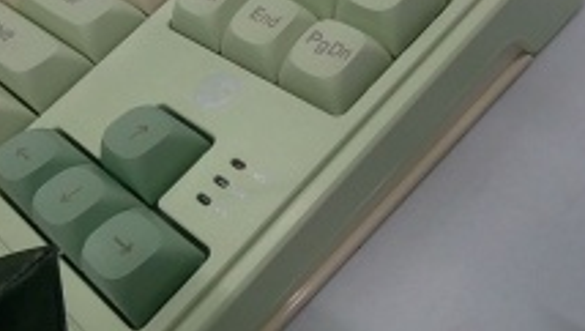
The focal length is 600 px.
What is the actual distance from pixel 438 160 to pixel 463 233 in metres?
0.020

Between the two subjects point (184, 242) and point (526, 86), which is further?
point (526, 86)

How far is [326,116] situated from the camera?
122 mm

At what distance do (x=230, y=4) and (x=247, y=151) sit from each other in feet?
0.132

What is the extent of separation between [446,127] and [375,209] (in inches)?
1.04

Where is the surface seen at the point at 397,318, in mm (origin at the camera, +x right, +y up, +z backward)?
(22, -31, -120)

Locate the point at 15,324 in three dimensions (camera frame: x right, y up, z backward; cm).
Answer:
(-3.5, -2.0, -7.4)

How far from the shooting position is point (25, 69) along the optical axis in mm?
146

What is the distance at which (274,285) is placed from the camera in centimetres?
11.5

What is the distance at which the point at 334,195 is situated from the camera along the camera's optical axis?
11.7 centimetres

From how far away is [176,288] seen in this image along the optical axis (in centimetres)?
10.8

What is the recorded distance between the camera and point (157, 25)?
0.152 meters

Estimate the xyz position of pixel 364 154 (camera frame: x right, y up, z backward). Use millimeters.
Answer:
(14, 2, -118)

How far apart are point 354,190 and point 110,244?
0.159 feet

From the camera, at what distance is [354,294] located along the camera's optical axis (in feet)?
0.410

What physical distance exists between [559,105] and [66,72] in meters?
0.120

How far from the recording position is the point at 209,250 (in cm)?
11.1

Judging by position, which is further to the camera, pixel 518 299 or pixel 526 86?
pixel 526 86

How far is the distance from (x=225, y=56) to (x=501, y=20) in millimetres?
62

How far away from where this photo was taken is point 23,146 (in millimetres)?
130

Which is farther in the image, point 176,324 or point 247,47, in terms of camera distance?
point 247,47
